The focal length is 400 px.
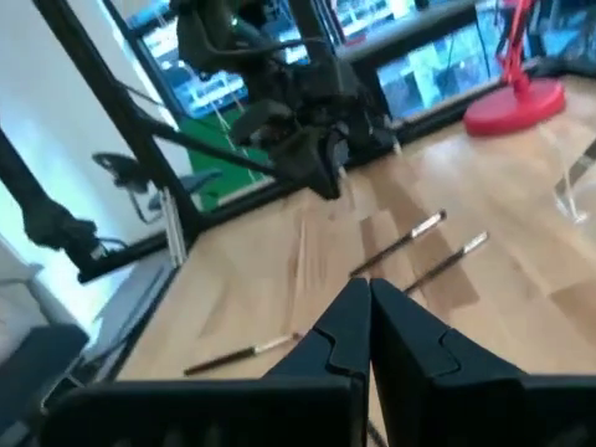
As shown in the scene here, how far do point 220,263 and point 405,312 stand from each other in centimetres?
56.8

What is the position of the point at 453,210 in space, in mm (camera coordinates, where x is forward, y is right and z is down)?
(450, 180, -15)

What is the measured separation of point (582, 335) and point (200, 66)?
378 mm

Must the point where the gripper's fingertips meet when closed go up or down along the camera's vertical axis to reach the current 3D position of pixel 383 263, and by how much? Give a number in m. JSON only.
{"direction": "down", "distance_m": 0.024}

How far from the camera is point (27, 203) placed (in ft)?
2.510

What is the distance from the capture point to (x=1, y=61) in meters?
2.861

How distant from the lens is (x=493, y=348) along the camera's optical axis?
270 millimetres

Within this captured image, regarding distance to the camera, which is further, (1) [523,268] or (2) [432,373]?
(1) [523,268]

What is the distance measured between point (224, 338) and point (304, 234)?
19.6cm

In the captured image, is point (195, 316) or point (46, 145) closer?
point (195, 316)

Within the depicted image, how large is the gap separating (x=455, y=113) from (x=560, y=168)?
29.4 centimetres

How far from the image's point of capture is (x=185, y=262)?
70.1 centimetres

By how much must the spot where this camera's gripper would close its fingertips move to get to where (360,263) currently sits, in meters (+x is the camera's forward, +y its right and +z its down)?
(0.338, 0.050, 0.026)

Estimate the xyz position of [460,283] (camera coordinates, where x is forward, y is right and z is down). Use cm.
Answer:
(34.2, 14.2, 5.3)

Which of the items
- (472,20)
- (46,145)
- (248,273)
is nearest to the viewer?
(248,273)

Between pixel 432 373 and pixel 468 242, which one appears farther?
pixel 468 242

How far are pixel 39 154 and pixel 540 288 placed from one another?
3.349m

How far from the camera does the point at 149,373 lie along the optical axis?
0.453 m

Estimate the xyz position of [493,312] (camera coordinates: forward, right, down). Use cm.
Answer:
(29.8, 15.1, 6.9)

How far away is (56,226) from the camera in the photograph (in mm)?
779

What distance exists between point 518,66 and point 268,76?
1.271 feet

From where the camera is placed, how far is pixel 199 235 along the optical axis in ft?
2.608

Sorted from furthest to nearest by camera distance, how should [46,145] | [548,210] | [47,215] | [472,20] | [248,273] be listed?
[46,145]
[472,20]
[47,215]
[248,273]
[548,210]

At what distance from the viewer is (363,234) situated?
0.500m

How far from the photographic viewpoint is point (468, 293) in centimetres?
32.7

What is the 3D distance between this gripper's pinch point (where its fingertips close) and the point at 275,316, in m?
0.339

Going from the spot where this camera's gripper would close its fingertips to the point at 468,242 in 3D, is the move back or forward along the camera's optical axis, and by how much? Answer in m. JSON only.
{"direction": "forward", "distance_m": 0.277}
